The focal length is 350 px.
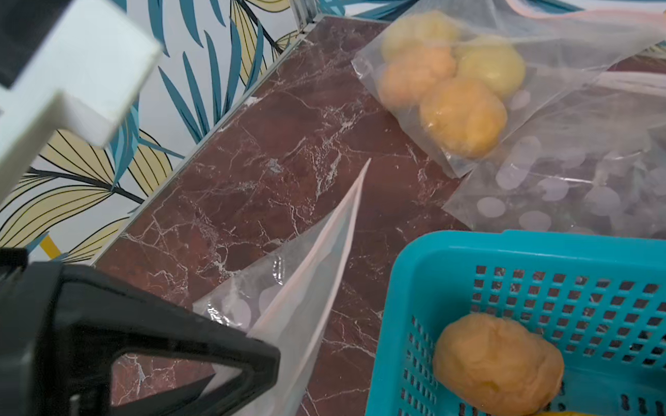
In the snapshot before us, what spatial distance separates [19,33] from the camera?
7.5 centimetres

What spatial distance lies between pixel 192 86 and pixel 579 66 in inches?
20.49

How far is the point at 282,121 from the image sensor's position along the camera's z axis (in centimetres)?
51.8

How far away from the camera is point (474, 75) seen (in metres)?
0.39

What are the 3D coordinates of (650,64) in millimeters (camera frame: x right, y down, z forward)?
(332, -138, 407)

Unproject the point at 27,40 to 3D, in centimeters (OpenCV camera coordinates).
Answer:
(-6.8, -3.5, 7.6)

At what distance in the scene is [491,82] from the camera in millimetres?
384

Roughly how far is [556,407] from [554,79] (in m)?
0.28

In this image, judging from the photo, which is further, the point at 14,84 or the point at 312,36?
the point at 312,36

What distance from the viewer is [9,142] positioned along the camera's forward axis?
0.242 feet

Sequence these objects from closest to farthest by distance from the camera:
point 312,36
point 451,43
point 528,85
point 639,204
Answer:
point 639,204 → point 528,85 → point 451,43 → point 312,36

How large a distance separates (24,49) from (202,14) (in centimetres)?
56.0

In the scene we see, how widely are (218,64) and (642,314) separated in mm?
618

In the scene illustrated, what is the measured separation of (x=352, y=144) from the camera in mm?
453

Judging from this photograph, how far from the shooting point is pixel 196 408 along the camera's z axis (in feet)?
0.38

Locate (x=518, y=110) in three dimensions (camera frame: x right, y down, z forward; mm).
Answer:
(179, -87, 364)

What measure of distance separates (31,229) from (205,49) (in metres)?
0.36

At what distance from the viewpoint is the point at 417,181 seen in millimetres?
395

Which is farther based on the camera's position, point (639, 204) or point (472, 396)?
point (639, 204)

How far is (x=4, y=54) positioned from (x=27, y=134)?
0.02m

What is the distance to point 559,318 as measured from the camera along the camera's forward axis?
9.33 inches

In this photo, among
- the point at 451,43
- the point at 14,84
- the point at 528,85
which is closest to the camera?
the point at 14,84

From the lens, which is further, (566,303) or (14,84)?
(566,303)
